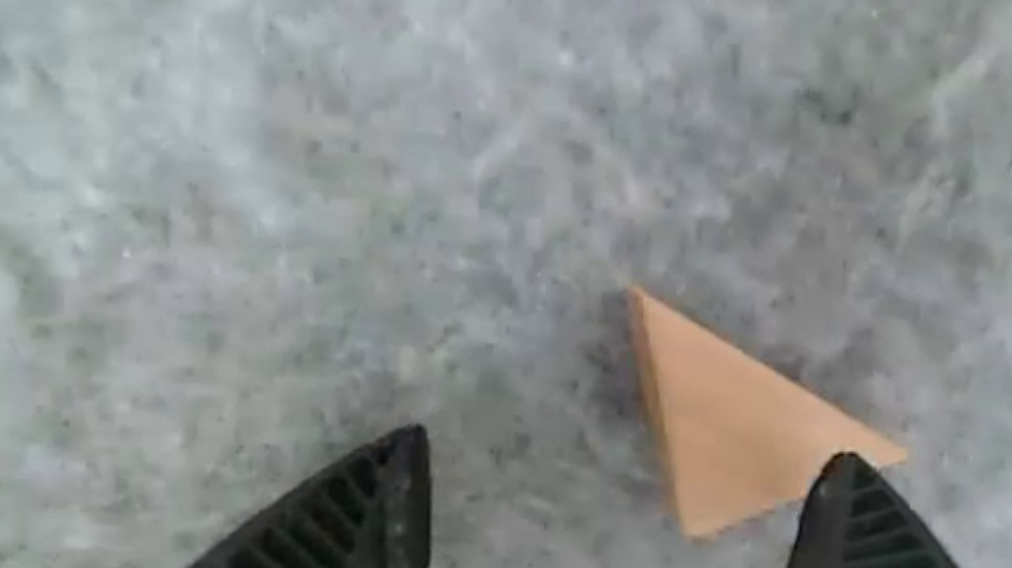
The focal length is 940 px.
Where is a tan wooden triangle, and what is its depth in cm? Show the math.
Pixel: (727, 419)
Edge pixels: (679, 519), (769, 369)
Size in the image = sqrt((769 - 679)^2 + (519 - 369)^2) = 175 px
Real size: about 2.4 cm
Depth = focal length * real size / size in the image = 940 * 2.4 / 175 = 12.9 cm
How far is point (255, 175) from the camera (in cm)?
11.0
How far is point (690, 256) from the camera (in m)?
0.12
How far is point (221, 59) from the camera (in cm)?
10.6
